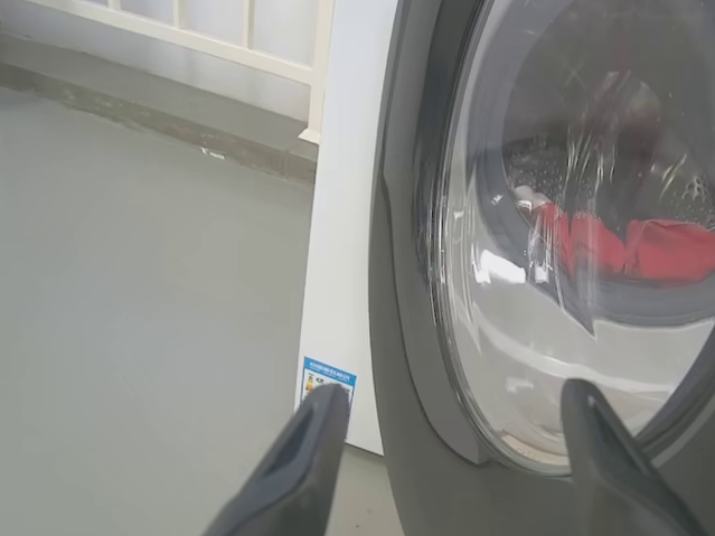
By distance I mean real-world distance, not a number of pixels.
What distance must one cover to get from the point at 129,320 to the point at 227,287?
0.551 ft

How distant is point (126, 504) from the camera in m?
0.591

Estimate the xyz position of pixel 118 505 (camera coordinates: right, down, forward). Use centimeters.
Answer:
(-25.0, 24.9, 58.9)

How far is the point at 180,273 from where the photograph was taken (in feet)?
3.179

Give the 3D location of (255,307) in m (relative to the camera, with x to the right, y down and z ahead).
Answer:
(-0.160, 0.066, 0.929)

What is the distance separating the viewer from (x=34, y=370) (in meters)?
0.730

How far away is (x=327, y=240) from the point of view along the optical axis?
1.876 ft

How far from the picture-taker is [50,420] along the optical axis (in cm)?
67.0

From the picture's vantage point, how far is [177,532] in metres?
0.572

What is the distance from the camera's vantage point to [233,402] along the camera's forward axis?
0.742 m

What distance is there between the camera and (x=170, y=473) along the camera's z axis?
632mm

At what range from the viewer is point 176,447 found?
667 mm

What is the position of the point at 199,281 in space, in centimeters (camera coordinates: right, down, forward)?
(-25.2, 2.6, 95.7)
